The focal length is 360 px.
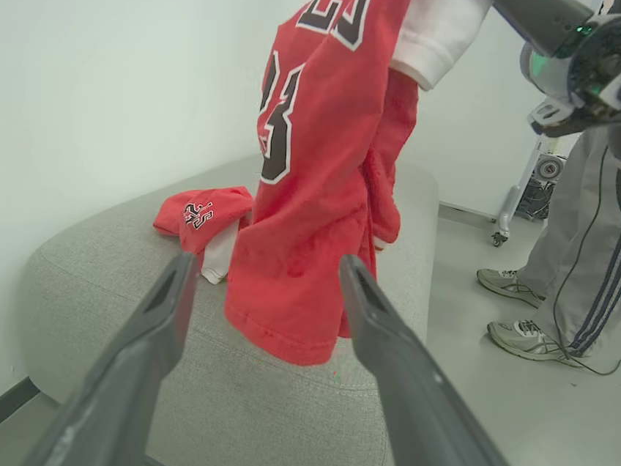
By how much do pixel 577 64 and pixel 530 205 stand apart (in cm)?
220.2

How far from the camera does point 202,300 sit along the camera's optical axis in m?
0.413

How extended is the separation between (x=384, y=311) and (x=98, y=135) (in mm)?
633

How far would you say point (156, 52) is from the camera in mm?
632

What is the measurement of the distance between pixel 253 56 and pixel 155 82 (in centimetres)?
35.9

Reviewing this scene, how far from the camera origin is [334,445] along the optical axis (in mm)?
359

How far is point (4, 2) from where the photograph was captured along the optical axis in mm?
384

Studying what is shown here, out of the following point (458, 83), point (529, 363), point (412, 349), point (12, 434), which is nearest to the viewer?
point (412, 349)

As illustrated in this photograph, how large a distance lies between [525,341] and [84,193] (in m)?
1.116

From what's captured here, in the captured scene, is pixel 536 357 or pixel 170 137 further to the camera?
pixel 536 357

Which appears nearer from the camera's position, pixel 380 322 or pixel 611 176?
pixel 380 322

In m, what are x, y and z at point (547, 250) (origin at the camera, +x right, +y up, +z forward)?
(0.695, -0.053, 1.128)

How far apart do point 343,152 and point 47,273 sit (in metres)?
0.438

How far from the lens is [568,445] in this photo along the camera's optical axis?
0.772 m

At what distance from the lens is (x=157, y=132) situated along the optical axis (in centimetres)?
70.0

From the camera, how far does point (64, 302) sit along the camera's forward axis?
0.422 metres

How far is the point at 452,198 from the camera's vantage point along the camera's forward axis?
186.8 cm

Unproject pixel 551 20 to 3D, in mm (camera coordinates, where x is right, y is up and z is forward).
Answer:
(129, 114, 207)

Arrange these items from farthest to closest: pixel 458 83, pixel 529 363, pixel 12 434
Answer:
pixel 458 83 → pixel 529 363 → pixel 12 434

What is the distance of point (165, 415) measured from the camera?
0.406 meters

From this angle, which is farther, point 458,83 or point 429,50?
point 458,83

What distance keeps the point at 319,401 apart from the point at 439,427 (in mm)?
317

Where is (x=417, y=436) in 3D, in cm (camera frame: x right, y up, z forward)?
(2.3, -4.3, 7.6)
